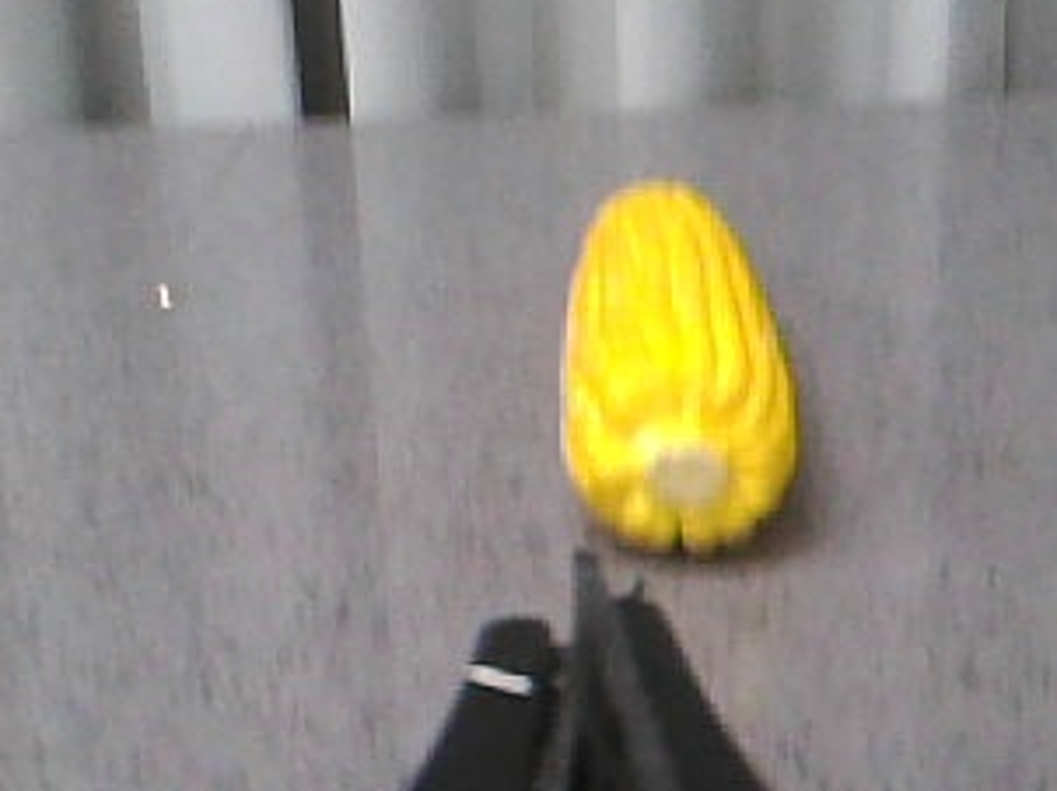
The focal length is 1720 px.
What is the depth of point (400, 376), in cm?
47.1
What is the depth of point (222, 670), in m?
0.339
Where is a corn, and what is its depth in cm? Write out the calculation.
Position in the image: (673, 379)
Opposite edges: (565, 367), (785, 367)
Apparent size = 785 - 565 = 220 px
Real size ≈ 4.9 cm
Distance = focal length × real size / apparent size = 1720 × 4.9 / 220 = 38.3 cm
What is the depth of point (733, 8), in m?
0.712
